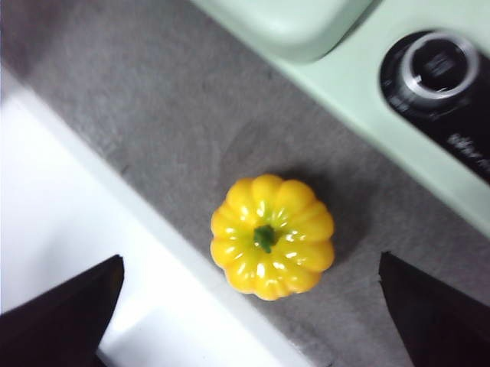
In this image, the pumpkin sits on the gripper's right.
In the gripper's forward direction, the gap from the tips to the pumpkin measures 7.6 cm.
